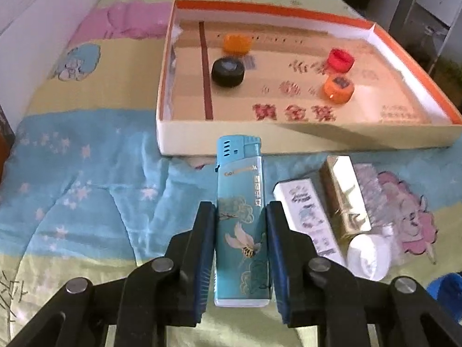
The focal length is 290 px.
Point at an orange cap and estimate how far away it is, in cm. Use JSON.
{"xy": [237, 43], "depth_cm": 28.3}
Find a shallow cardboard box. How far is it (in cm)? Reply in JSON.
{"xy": [292, 140], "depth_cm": 19.9}
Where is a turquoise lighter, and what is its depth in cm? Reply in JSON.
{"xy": [241, 221], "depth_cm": 11.7}
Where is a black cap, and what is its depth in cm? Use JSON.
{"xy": [228, 72], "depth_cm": 24.6}
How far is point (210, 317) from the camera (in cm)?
12.5
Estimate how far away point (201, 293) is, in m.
0.073
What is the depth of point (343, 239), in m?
0.159
